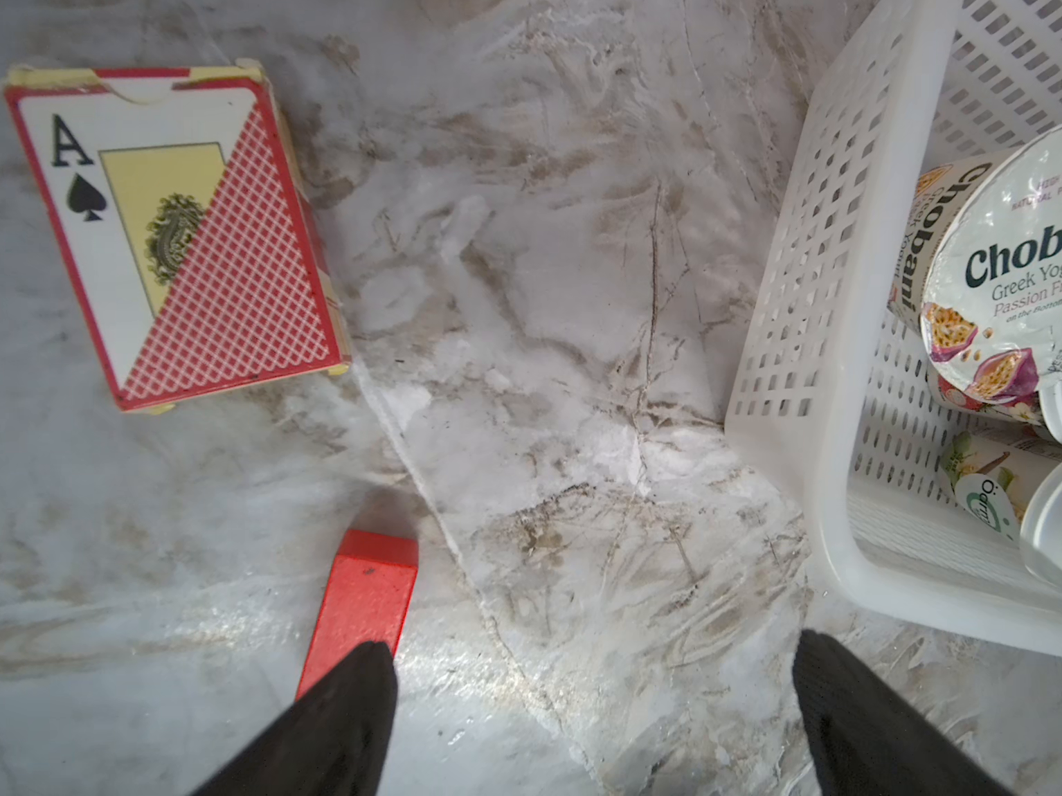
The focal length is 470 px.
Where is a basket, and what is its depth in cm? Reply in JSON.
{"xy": [788, 367], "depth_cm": 17.5}
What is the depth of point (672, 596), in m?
0.238
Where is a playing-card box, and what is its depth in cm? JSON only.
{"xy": [178, 238], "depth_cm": 14.5}
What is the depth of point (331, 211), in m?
0.176
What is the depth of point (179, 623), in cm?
16.6
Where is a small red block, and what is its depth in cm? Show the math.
Pixel: (371, 590)
Edges: (320, 608), (401, 631)
Size in pixels = √((401 - 320)² + (631 - 608)²) = 84 px
True size ≈ 2.8 cm
Distance = focal length · true size / size in pixels = 470 · 2.8 / 84 = 15.7 cm
